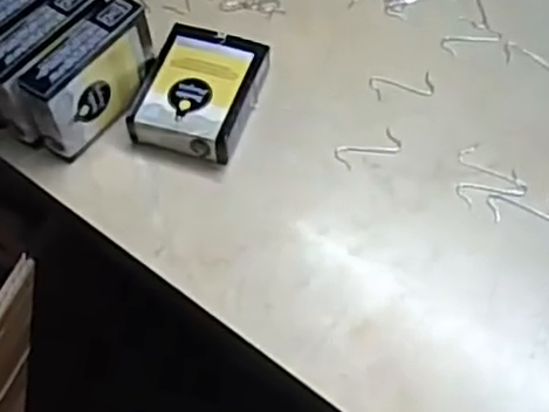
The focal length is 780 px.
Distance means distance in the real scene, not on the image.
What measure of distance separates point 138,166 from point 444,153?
0.533 ft

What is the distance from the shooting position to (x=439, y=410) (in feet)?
1.139

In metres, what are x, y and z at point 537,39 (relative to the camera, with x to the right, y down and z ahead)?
(0.154, -0.097, 0.457)

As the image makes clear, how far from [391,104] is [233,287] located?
14.0 cm

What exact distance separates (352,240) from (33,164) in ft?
0.570

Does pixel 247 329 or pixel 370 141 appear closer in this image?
pixel 247 329

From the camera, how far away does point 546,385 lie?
351 millimetres

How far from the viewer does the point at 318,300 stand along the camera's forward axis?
0.370 m

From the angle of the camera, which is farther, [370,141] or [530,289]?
[370,141]

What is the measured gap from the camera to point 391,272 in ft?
1.252

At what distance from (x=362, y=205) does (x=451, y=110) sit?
80mm

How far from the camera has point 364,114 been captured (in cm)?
43.1

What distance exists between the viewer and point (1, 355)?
434mm

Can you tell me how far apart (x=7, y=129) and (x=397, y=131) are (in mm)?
210

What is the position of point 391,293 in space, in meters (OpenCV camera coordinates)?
(0.057, 0.042, 0.375)

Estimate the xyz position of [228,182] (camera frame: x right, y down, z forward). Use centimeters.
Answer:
(-2.3, -1.2, 40.6)

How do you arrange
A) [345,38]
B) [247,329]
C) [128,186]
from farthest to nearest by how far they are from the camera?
1. [345,38]
2. [128,186]
3. [247,329]

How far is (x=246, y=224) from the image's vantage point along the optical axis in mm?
393

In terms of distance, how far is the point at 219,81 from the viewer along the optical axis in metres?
0.413

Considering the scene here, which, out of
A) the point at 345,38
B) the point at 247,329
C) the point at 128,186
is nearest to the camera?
the point at 247,329

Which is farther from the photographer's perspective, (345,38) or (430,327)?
(345,38)

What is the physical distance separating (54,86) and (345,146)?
153 millimetres

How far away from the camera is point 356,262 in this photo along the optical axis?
1.258 feet
